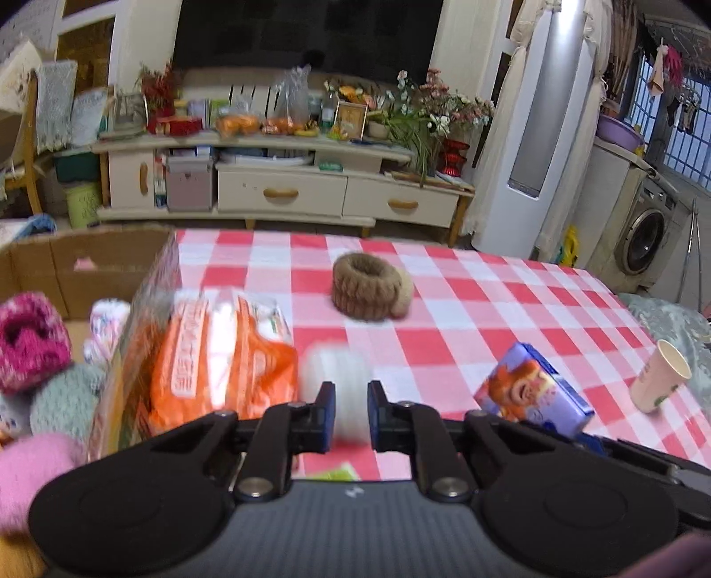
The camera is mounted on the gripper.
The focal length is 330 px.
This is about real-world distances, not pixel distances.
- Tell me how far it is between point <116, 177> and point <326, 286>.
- About 126.1 centimetres
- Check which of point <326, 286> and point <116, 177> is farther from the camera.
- Point <116, 177>
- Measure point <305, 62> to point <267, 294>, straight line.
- About 127.2 centimetres
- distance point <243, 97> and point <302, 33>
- About 38.2 centimetres
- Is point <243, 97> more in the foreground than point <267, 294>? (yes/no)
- No
